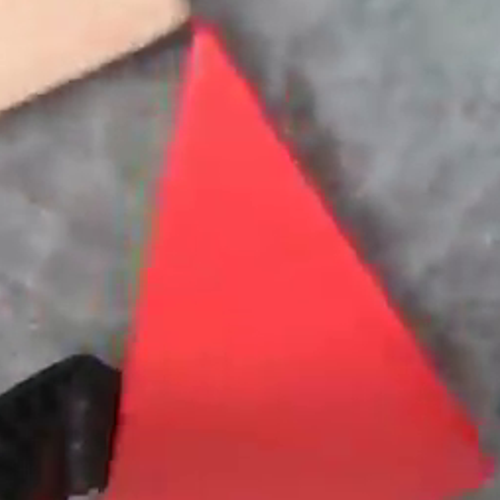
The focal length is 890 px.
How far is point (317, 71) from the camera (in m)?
0.095
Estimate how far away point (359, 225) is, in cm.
10.3
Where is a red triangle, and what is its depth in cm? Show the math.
Position in the image: (292, 428)
Edges: (127, 352), (466, 418)
Size in pixels = sqrt((466 - 127)^2 + (418 - 352)^2) = 345 px
Physical size: about 4.3 cm
Depth = focal length * physical size / size in pixels = 890 * 4.3 / 345 = 11.1 cm
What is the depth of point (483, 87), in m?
0.096
